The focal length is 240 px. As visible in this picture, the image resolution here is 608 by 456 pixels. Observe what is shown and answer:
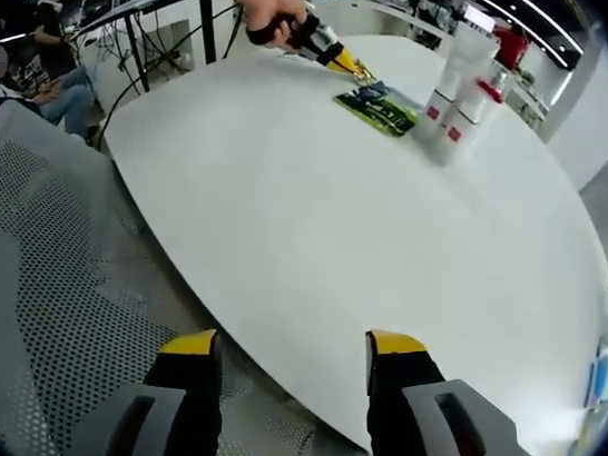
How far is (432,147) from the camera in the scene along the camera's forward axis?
0.27 meters

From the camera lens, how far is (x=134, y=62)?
93.2 cm

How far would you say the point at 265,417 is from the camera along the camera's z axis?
129 mm

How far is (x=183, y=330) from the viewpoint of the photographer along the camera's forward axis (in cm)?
15.3

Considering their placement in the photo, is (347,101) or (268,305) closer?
(268,305)

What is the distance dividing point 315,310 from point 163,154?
22.9cm

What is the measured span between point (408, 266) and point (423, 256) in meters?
0.02

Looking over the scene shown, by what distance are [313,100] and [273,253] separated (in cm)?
23.5

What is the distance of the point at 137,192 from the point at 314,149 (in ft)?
0.64

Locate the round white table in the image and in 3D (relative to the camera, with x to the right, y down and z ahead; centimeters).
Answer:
(358, 258), at (4.6, 2.6, 19.6)

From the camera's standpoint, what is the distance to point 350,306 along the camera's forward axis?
0.18 meters

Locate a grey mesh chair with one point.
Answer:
(35,303)

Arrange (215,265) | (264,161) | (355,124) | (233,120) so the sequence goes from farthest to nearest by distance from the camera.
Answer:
(355,124)
(233,120)
(264,161)
(215,265)

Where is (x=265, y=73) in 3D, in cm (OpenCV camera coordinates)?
(-6.1, -25.8, 32.9)

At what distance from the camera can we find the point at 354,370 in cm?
15.2

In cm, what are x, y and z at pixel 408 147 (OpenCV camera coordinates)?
(14.0, -10.8, 28.1)

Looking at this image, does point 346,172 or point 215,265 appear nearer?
point 215,265

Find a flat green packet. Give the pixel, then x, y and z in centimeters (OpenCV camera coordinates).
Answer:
(380, 111), at (11.5, -17.3, 30.8)

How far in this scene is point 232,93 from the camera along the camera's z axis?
0.950 ft

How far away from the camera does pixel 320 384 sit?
0.474 ft

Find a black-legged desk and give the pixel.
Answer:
(208,27)
